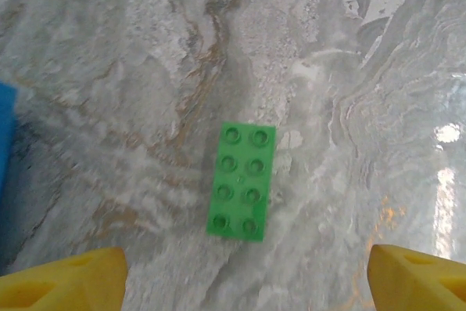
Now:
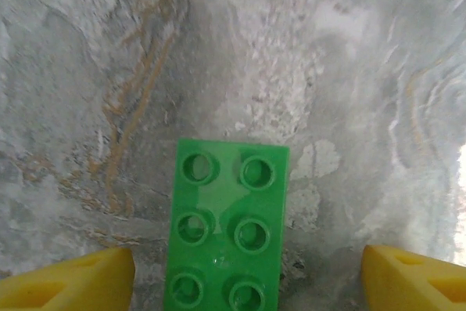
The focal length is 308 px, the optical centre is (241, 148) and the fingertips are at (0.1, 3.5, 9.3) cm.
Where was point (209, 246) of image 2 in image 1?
[235, 173]
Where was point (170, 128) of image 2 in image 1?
[213, 121]
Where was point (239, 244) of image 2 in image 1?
[250, 172]
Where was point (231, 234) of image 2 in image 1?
[246, 167]
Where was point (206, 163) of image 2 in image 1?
[236, 133]
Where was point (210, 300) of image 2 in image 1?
[235, 199]
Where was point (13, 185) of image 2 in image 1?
[119, 150]
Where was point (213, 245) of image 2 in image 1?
[237, 172]
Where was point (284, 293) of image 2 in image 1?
[271, 209]
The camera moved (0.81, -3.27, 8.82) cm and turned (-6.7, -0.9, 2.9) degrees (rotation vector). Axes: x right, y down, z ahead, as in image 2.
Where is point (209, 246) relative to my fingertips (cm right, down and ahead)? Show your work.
Match in image 1: (235, 173)
Lens distortion: small
Corrected for the turn = (235, 173) rotated by (6.7, 0.9, -2.9) degrees = (240, 137)
Disparity in y = 137 − 246 = -109 px
Pixels from centre = 137 − 148 = -11 px
Depth = (focal length × move down − pixels from centre × move ahead) ÷ disparity = (308 × (-3.27) − (-11) × 8.82) ÷ (-109) = (-1007.16 − (-97.02)) ÷ (-109) = -910.14 ÷ (-109) = 8.3 cm
Right of the camera = (x − centre x) × depth ÷ focal length = (209 − 241) × 8.3 ÷ 308 = -0.9 cm
Down from the camera = (y − centre y) × depth ÷ focal length = (246 − 148) × 8.3 ÷ 308 = 2.6 cm
Offset = (right, down, depth) − fingertips = (-0.9, 2.6, 8.3) − (0.1, 3.5, 9.3) = (-1.0, -0.9, -1.0) cm
If I closed now, would that point be between the fingertips? maybe
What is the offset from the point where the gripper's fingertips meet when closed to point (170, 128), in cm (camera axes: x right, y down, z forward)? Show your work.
Match in image 1: (213, 121)
Lens distortion: small
Corrected for the turn = (213, 121) rotated by (6.7, 0.9, -2.9) degrees = (215, 86)
Disparity in x = 215 − 170 = 45 px
Pixels from centre = 215 − 241 = -26 px
Depth = (focal length × move right − pixels from centre × move ahead) ÷ disparity = (308 × 0.81 − (-26) × 8.82) ÷ 45 = (249.48 − (-229.32)) ÷ 45 = 478.8 ÷ 45 = 10.6 cm
Right of the camera = (x − centre x) × depth ÷ focal length = (170 − 241) × 10.6 ÷ 308 = -2.4 cm
Down from the camera = (y − centre y) × depth ÷ focal length = (128 − 148) × 10.6 ÷ 308 = -0.7 cm
Offset = (right, down, depth) − fingertips = (-2.4, -0.7, 10.6) − (0.1, 3.5, 9.3) = (-2.5, -4.2, 1.3) cm
If I closed now, would that point be between the fingertips? no
